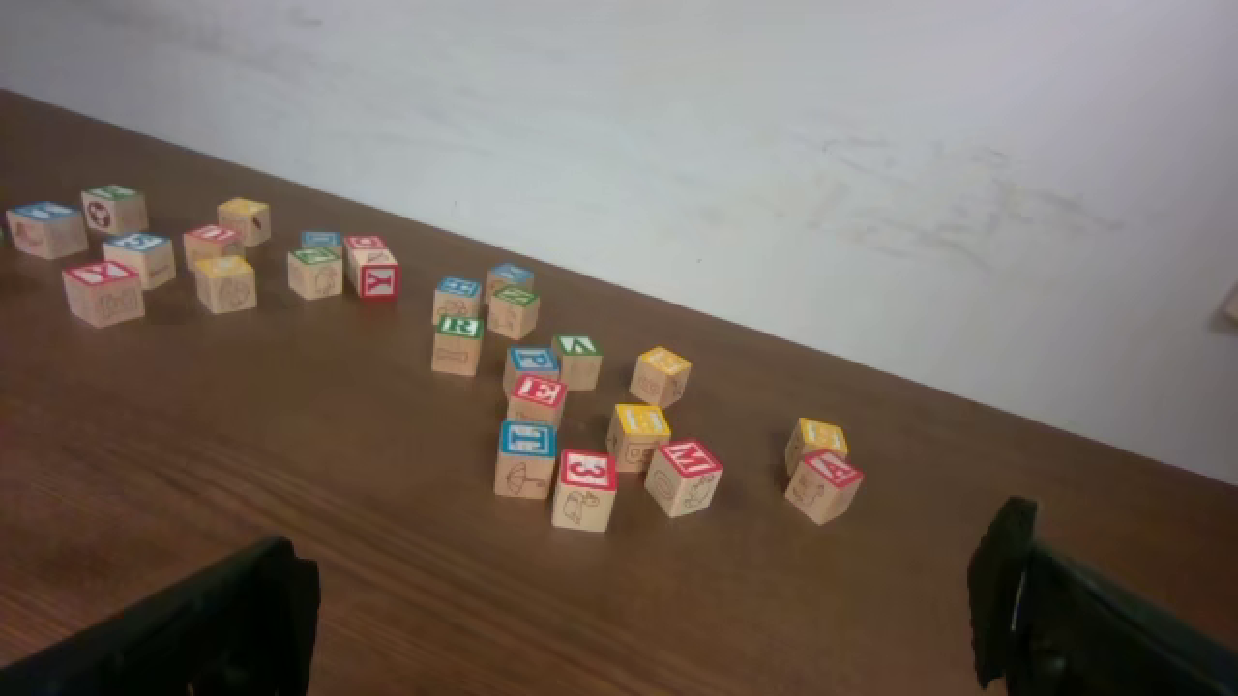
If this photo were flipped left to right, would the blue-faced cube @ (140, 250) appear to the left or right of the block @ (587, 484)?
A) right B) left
A

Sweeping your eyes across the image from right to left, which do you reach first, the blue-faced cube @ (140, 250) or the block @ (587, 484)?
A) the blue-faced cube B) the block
B

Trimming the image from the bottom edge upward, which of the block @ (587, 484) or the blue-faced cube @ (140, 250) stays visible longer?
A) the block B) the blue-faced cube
B

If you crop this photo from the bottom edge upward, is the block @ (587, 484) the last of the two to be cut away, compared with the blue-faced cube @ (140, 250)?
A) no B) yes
A

